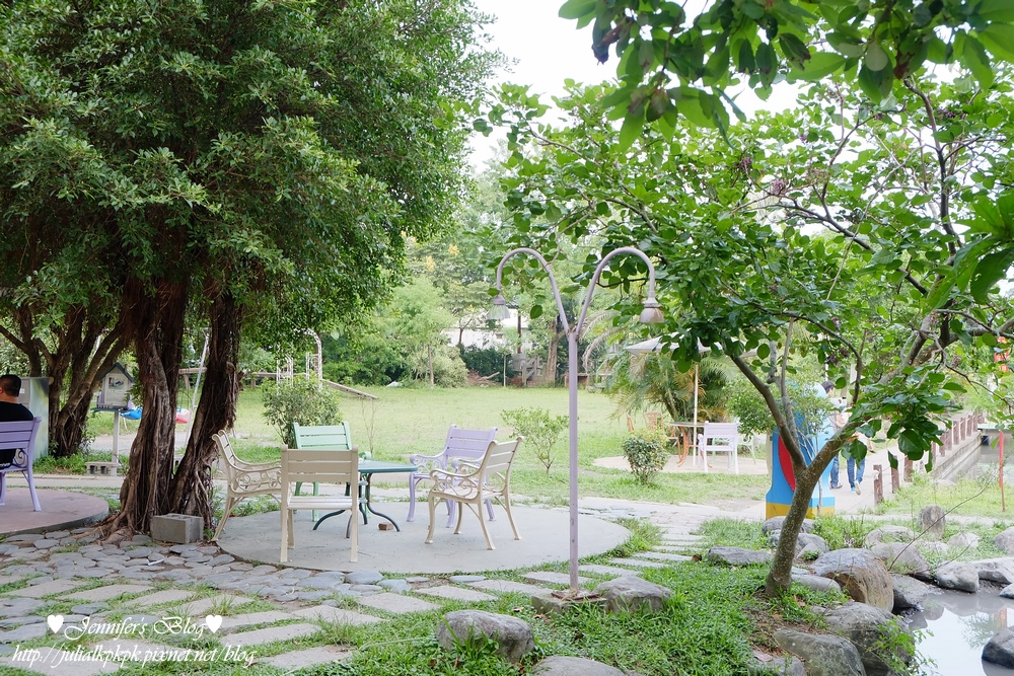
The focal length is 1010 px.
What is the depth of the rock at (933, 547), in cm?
1060.0
